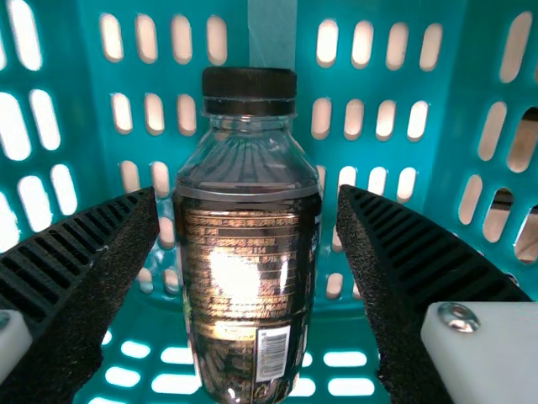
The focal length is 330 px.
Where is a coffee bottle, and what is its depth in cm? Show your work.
Pixel: (245, 285)
Endpoints: (176, 235), (319, 235)
Size in pixels = 319 - 176 = 143 px
Physical size ≈ 5.8 cm
Distance from the camera = focal length × physical size / size in pixels = 330 × 5.8 / 143 = 13.4 cm
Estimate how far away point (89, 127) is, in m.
0.189
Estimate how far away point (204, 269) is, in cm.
12.6
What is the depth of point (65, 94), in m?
0.172
